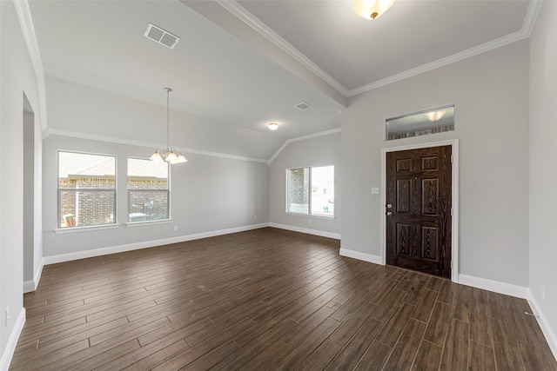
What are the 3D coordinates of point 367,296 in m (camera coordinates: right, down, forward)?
(1.13, 1.41, 2.72)

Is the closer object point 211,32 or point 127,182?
point 211,32

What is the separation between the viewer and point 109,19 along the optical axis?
2.05 metres

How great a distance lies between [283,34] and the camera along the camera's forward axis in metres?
2.64

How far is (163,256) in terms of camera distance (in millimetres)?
4324

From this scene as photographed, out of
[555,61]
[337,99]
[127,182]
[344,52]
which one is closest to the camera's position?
[555,61]

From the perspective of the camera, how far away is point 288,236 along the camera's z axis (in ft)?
20.4

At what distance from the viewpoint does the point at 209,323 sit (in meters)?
2.18

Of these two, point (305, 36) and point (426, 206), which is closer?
point (305, 36)

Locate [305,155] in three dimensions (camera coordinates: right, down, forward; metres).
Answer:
(0.83, -0.96, 6.73)

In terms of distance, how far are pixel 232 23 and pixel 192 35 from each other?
0.44m

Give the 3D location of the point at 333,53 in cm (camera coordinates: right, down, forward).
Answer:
(77, -185, 300)

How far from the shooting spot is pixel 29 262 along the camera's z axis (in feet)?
9.18

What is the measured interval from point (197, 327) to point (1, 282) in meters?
1.49

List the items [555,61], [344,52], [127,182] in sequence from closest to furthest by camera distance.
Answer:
[555,61] < [344,52] < [127,182]

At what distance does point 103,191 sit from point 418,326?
18.9ft

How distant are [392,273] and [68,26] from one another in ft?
16.8

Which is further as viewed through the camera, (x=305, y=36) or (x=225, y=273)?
(x=225, y=273)

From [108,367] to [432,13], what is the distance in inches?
175

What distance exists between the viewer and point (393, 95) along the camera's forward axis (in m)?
3.72

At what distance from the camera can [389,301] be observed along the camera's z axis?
260cm

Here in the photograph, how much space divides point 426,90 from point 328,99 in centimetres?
153

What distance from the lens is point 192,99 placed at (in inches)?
154
